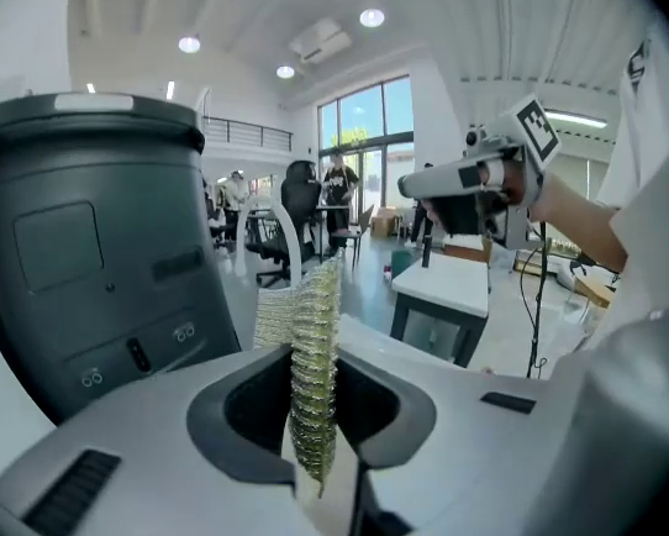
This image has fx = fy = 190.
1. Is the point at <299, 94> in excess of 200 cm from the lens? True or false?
true
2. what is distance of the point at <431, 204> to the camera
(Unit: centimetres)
20
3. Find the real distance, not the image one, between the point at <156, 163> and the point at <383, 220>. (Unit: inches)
163
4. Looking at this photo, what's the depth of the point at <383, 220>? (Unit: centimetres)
402
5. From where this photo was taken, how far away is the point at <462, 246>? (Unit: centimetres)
157
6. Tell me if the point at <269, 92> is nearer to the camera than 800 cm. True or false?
true
